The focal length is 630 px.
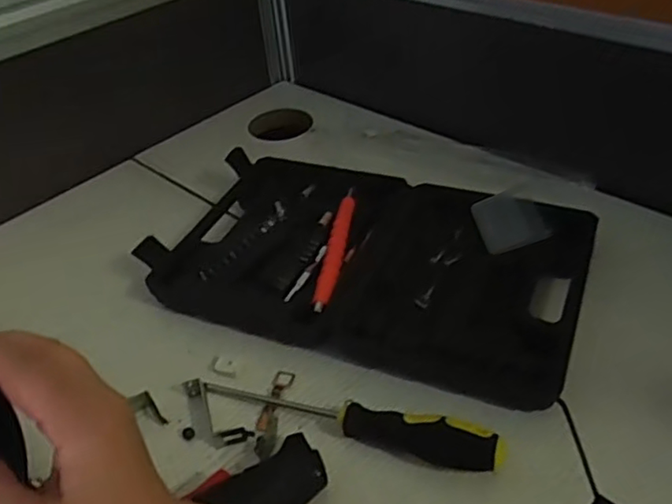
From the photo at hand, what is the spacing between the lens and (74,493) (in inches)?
9.58

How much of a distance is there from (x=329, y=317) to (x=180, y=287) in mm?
141

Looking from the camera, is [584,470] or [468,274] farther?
[468,274]

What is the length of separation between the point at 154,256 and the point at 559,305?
33.6 cm

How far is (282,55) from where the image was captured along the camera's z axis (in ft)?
2.735

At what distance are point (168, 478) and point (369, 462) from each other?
133 mm

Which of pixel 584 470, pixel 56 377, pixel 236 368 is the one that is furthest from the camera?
pixel 236 368

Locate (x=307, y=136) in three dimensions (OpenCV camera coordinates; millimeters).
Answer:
(-34, -138, 749)

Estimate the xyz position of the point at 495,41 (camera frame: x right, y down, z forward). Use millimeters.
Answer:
(229, -301, 896)

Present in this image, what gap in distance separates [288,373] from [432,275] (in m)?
0.150

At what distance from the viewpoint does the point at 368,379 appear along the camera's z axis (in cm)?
46.1

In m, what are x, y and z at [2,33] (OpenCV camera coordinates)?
(-0.330, -0.216, 0.620)

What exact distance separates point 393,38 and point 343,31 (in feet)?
0.315

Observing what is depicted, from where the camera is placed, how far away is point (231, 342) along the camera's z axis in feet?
1.634

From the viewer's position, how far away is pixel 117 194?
2.165ft

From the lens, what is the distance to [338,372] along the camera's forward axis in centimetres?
47.0

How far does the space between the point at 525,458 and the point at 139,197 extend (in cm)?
45.5

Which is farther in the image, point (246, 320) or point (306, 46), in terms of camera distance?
point (306, 46)

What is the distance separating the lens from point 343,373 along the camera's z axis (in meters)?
0.469

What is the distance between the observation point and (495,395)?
1.425 feet

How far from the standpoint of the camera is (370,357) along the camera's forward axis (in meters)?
0.468

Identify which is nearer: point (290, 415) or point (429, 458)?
point (429, 458)

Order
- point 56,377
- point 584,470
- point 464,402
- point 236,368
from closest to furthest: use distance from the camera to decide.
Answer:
point 56,377
point 584,470
point 464,402
point 236,368
